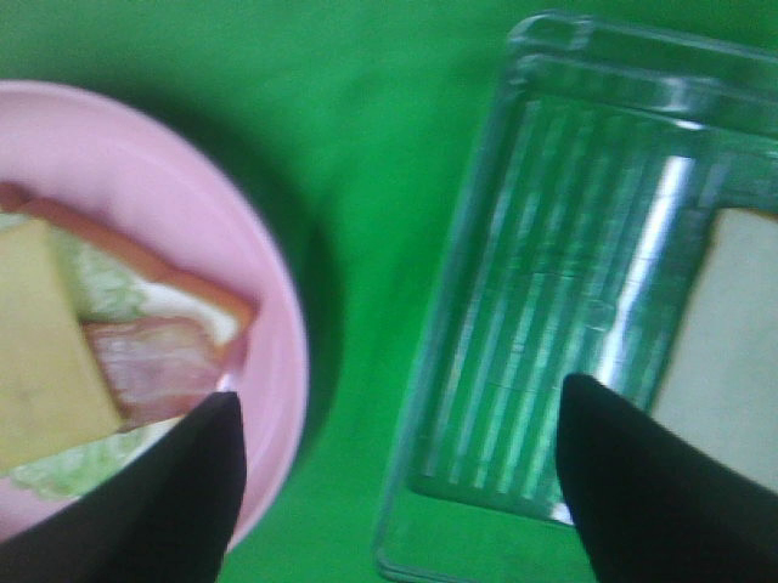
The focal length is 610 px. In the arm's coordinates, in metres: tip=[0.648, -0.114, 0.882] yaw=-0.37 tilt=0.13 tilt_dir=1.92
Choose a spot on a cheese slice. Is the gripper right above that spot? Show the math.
Cheese slice: at (57, 407)
Spot straight below the gripper: (410, 263)
Error right in the picture: about -0.135 m
Error up in the picture: about -0.053 m
Picture right, in the arm's axes = (cos(yaw), sin(yaw)) = (cos(-0.37), sin(-0.37)) = (0.932, -0.362)
Picture up, in the arm's axes = (-sin(yaw), cos(yaw)) = (0.362, 0.932)
Move = error right * picture right + error up * picture up = -0.135 * (0.932, -0.362) + (-0.053) * (0.362, 0.932) = (-0.145, -0.001) m
Target = tip + move = (0.648, -0.114) + (-0.145, -0.001) = (0.503, -0.115) m
Distance to move = sqrt((-0.145)^2 + (-0.001)^2) = 0.145 m
Lined up (within 0.02 m)? 0.145 >= 0.02, so no
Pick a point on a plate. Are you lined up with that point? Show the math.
Plate: at (85, 151)
Spot straight below the gripper: (410, 263)
Error right in the picture: about -0.128 m
Error up in the picture: about 0.043 m
Picture right, in the arm's axes = (cos(yaw), sin(yaw)) = (cos(-0.37), sin(-0.37)) = (0.932, -0.362)
Picture up, in the arm's axes = (-sin(yaw), cos(yaw)) = (0.362, 0.932)
Move = error right * picture right + error up * picture up = -0.128 * (0.932, -0.362) + 0.043 * (0.362, 0.932) = (-0.104, 0.086) m
Target = tip + move = (0.648, -0.114) + (-0.104, 0.086) = (0.544, -0.028) m
Distance to move = sqrt((-0.104)^2 + 0.086^2) = 0.135 m
Lined up (within 0.02 m)? 0.135 >= 0.02, so no
